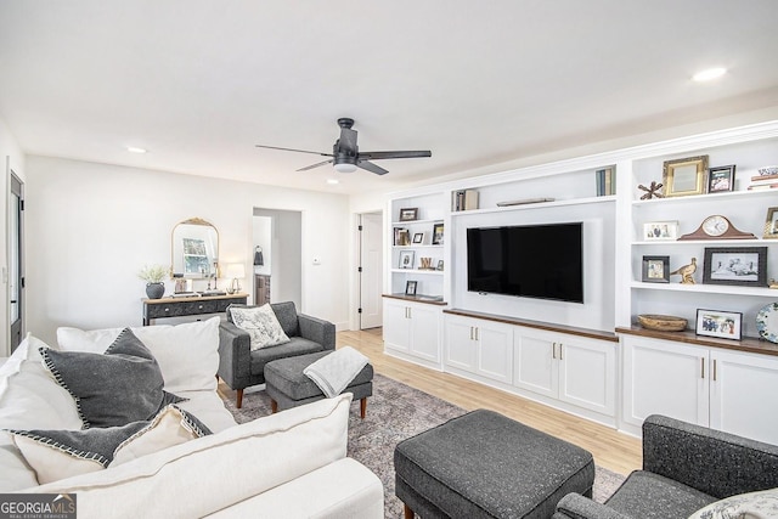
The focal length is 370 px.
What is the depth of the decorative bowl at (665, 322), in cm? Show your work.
Endpoints: (636, 321), (687, 325)
True size ≈ 39.4 cm
Size in pixels = √((687 - 636)² + (325 - 321)²) = 51 px
Depth = focal length × true size / size in pixels = 370 × 39.4 / 51 = 285.8 cm
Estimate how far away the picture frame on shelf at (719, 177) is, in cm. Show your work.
Endpoints: (722, 166), (721, 192)
True size ≈ 19.6 cm
Size in pixels = √((722 - 721)² + (192 - 166)²) = 26 px
Depth = focal length × true size / size in pixels = 370 × 19.6 / 26 = 278.9 cm
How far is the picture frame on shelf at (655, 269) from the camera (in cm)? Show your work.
Endpoints: (641, 269), (670, 269)
True size ≈ 23.2 cm
Size in pixels = 670 - 641 = 29 px
Depth = focal length × true size / size in pixels = 370 × 23.2 / 29 = 296.0 cm
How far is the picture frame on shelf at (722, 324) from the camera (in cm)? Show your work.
Endpoints: (695, 322), (742, 326)
True size ≈ 33.7 cm
Size in pixels = √((742 - 695)² + (326 - 322)²) = 47 px
Depth = focal length × true size / size in pixels = 370 × 33.7 / 47 = 265.3 cm
